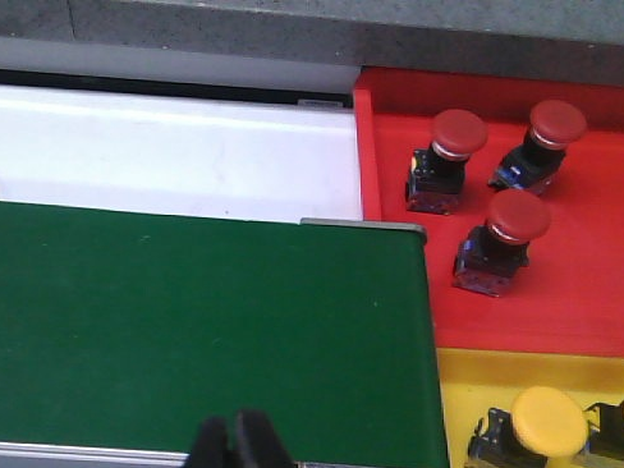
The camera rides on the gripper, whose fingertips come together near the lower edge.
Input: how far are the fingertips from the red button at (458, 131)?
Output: Approximately 14.4 inches
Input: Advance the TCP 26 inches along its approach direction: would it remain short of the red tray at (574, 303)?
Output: No
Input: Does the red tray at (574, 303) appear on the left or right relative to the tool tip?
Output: Right
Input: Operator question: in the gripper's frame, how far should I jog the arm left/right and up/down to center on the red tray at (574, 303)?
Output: Right: 9.5 inches, down: 3.6 inches
